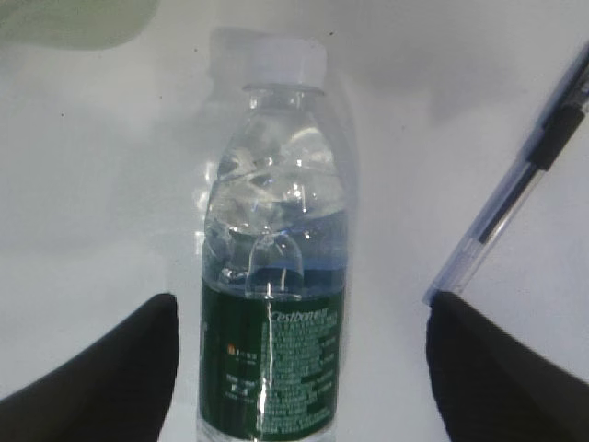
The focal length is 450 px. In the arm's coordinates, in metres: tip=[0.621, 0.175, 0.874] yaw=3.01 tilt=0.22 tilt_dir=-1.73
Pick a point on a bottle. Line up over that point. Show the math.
Bottle: pixel (274, 277)
Where the gripper would land: (300, 275)
Gap right in the image ≈ -0.009 m
Gap up in the image ≈ -0.001 m
Image right, in the arm's axes = (cos(yaw), sin(yaw)) = (cos(3.01), sin(3.01)) = (-0.991, 0.131)
Image up, in the arm's axes = (-sin(yaw), cos(yaw)) = (-0.131, -0.991)
Move = gap right × image right + gap up × image up = -0.009 × (-0.991, 0.131) + (-0.001) × (-0.131, -0.991) = (0.009, 0.000) m
Target = tip + move = (0.621, 0.175) + (0.009, 0.000) = (0.630, 0.175) m
Length of the move = √(0.009² + 0.000²) = 0.009 m
Lined up already (within 0.02 m)? 0.009 < 0.02, so yes
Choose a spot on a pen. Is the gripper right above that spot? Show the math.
Pen: pixel (515, 193)
Where the gripper would land: (300, 275)
Gap right in the image ≈ 0.102 m
Gap up in the image ≈ 0.024 m
Image right, in the arm's axes = (cos(yaw), sin(yaw)) = (cos(3.01), sin(3.01)) = (-0.991, 0.131)
Image up, in the arm's axes = (-sin(yaw), cos(yaw)) = (-0.131, -0.991)
Move = gap right × image right + gap up × image up = 0.102 × (-0.991, 0.131) + 0.024 × (-0.131, -0.991) = (-0.104, -0.010) m
Target = tip + move = (0.621, 0.175) + (-0.104, -0.010) = (0.517, 0.165) m
Length of the move = √((-0.104)² + (-0.010)²) = 0.104 m
Lined up (within 0.02 m)? 0.104 ≥ 0.02, so no
